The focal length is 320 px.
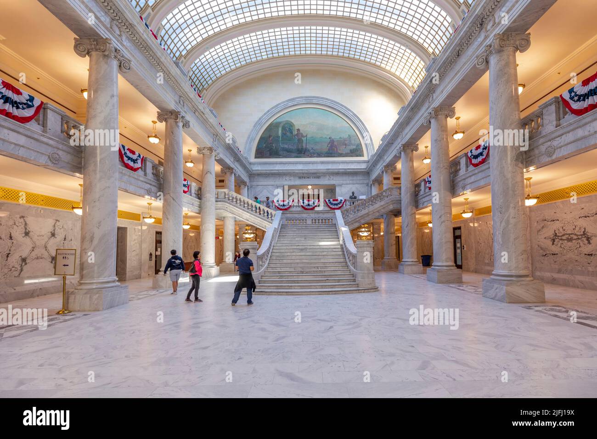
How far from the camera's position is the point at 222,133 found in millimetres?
20672

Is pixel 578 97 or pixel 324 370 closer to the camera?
pixel 324 370

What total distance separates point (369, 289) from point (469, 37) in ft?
30.9

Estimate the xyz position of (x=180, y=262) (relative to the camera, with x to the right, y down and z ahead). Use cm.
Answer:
(-415, 151, 1136)

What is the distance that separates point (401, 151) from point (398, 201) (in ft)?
10.6

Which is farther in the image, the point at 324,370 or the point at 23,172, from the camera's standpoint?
the point at 23,172

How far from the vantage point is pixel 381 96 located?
30.1m

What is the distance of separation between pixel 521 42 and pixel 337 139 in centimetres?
2125

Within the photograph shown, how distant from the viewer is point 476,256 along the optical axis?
1866cm

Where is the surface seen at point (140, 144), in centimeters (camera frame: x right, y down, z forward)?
(-919, -436, 1873)

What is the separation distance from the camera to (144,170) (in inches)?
546

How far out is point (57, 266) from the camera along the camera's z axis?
823 centimetres

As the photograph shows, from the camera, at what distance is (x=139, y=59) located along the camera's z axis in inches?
447

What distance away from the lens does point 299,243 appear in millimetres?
16156

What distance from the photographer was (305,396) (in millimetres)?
3418

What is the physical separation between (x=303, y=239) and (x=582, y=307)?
1127 cm

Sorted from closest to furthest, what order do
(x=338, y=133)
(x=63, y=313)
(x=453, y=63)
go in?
(x=63, y=313)
(x=453, y=63)
(x=338, y=133)

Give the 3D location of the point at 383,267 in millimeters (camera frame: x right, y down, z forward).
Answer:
(5907, 3346, 22484)

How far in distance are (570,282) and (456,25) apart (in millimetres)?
12318

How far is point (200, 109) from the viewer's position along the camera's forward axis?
55.4 feet

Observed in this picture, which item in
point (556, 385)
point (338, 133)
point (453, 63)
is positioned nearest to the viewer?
point (556, 385)

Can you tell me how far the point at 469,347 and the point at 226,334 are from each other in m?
4.06

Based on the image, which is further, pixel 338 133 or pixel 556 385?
pixel 338 133
